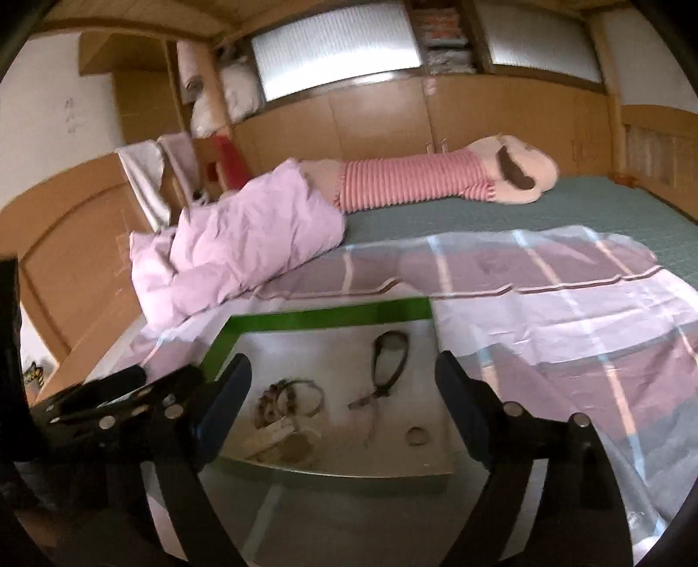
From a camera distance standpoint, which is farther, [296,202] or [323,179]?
[323,179]

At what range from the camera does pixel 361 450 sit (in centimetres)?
22.9

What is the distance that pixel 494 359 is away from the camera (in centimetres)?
26.4

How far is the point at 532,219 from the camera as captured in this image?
563 mm

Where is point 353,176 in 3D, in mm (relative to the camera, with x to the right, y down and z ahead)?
(27, -365, 862)

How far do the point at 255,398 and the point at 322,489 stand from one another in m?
0.156

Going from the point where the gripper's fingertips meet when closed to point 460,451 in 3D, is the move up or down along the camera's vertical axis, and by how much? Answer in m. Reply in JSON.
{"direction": "down", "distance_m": 0.121}

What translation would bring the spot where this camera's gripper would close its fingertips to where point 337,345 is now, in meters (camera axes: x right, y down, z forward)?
(-0.011, 0.044, 0.220)

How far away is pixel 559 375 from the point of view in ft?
0.726

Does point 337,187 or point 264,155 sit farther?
point 264,155

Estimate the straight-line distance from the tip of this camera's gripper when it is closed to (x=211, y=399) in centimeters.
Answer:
6.9

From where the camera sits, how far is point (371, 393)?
0.288 metres

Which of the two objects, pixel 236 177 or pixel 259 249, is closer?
pixel 259 249

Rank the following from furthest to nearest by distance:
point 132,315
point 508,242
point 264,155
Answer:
1. point 264,155
2. point 132,315
3. point 508,242

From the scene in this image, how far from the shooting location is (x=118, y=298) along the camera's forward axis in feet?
1.613

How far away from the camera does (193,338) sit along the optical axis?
458mm

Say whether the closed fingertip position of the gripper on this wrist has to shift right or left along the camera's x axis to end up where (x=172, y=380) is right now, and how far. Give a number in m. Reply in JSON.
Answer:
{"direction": "left", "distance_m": 0.102}

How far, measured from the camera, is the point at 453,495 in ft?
0.540

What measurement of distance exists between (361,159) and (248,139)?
522 millimetres

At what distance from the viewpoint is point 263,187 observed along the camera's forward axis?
656 mm

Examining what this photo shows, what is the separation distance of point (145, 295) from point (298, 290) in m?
0.362

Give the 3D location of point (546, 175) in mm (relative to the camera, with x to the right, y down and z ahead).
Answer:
(678, -367, 662)

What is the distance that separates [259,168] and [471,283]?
3.444 feet

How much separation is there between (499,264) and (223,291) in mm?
553

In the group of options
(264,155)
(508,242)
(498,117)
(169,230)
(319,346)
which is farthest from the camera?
(264,155)

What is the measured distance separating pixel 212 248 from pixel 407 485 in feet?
1.870

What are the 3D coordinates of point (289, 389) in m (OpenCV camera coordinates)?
(-0.070, 0.132, 0.316)
